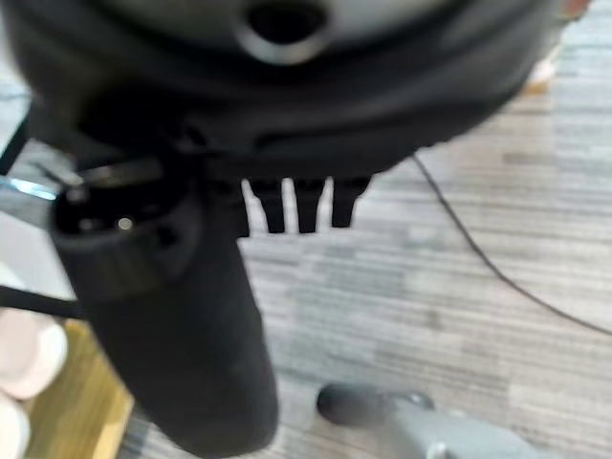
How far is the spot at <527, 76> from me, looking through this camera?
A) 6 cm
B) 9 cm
A) 6 cm
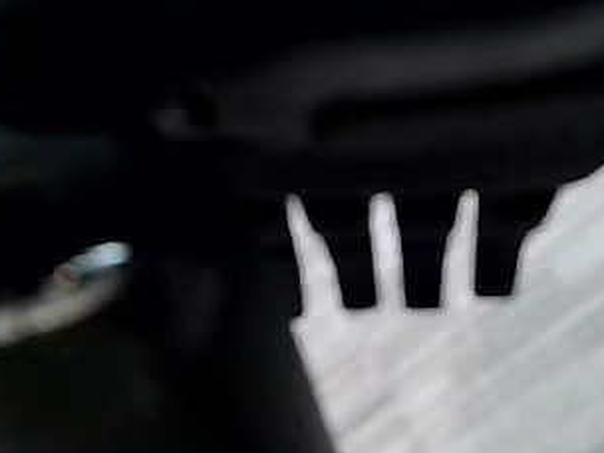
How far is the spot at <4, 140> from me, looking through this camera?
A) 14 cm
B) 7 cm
B) 7 cm
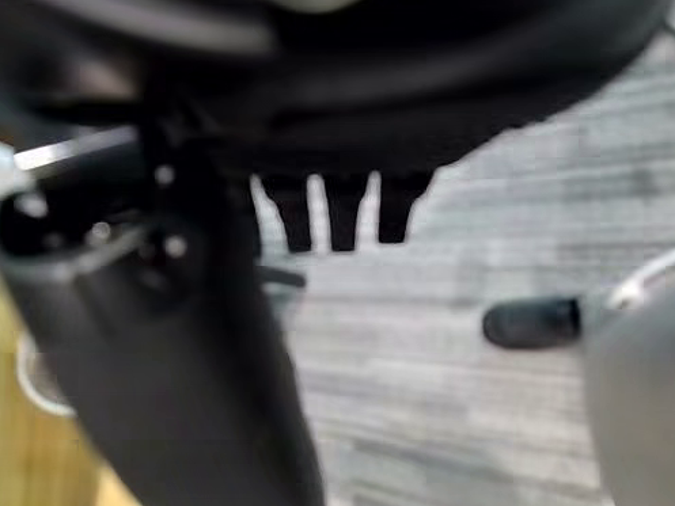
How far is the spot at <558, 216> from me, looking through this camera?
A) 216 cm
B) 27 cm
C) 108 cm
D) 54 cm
D) 54 cm
